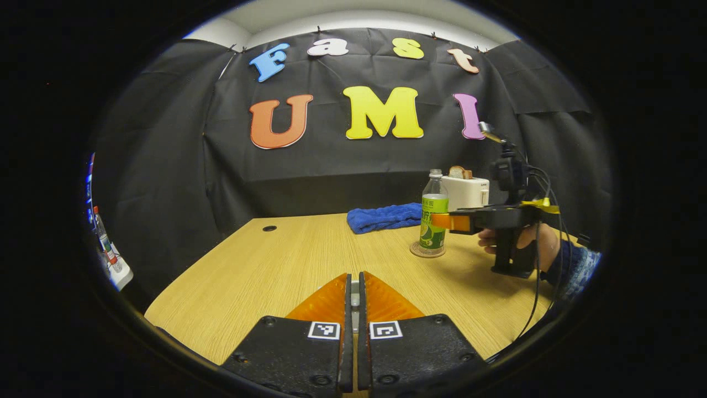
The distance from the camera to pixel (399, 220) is 0.525 m.
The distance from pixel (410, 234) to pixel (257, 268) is 0.399 m.
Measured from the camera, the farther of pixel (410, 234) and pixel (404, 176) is pixel (404, 176).
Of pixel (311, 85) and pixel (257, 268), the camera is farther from pixel (311, 85).
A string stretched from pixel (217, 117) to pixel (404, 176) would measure 0.954 m.
